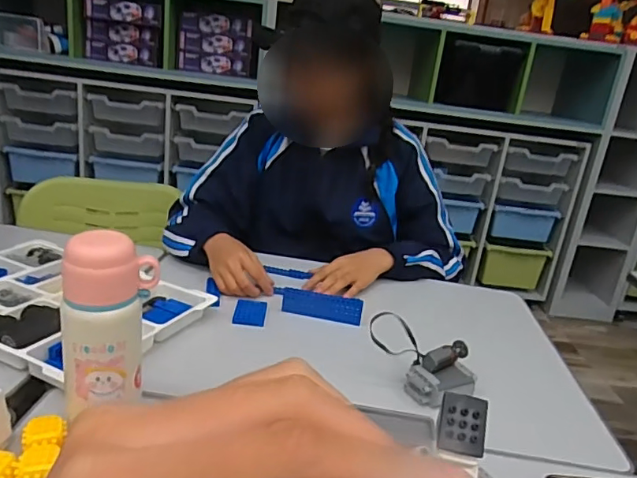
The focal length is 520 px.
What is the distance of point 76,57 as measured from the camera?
2.07 meters

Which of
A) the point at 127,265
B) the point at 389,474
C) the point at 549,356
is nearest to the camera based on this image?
the point at 389,474

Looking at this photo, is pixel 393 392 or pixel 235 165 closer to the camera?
pixel 393 392

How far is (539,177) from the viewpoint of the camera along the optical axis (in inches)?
88.49

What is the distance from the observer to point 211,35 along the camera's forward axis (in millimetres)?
2101

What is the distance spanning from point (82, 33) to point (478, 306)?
73.93 inches

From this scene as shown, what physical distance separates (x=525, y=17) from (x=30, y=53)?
2062 millimetres

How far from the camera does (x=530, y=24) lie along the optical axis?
7.033 ft

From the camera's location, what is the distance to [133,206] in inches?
48.88

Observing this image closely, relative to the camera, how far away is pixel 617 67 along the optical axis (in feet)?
6.72

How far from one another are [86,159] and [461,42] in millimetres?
1609

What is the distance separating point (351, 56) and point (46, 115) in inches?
65.94

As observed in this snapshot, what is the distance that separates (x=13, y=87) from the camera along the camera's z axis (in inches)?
81.11

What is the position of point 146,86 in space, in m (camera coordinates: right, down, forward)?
(-0.703, -0.622, 2.128)

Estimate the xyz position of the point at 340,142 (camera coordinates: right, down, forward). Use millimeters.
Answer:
(45, -199, 1074)

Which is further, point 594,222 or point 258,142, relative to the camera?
point 594,222

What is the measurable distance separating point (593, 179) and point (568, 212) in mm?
171

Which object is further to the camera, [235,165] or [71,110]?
[71,110]

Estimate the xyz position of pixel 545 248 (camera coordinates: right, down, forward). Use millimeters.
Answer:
(1018, 44, 2343)

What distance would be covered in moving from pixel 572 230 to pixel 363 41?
5.726ft

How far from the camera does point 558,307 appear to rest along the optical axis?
2449 mm

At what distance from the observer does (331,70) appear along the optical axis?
990 mm

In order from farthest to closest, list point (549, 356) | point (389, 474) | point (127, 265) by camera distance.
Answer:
point (549, 356)
point (127, 265)
point (389, 474)
